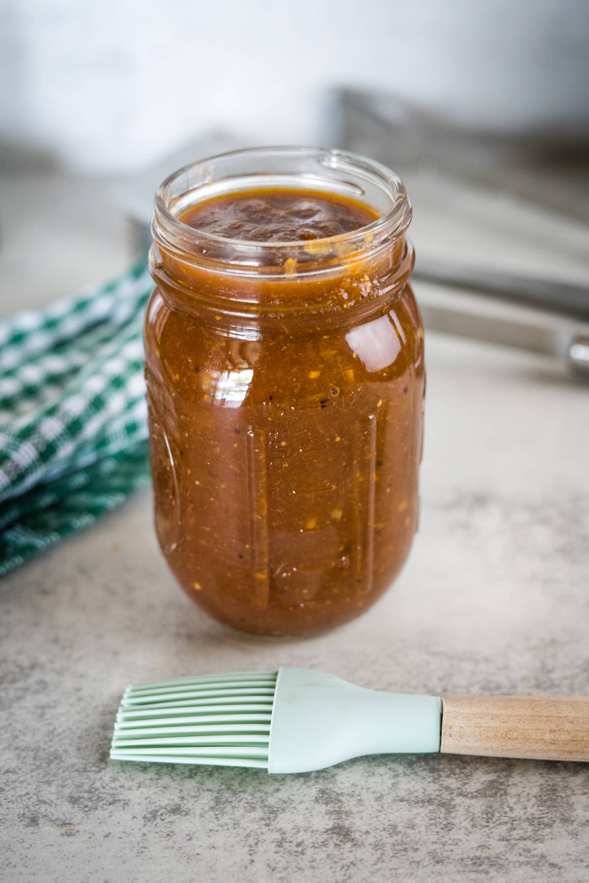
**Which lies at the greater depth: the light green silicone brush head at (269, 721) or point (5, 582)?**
point (5, 582)

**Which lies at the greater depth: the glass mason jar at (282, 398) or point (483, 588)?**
point (483, 588)

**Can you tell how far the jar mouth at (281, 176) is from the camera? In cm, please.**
about 42.3 cm

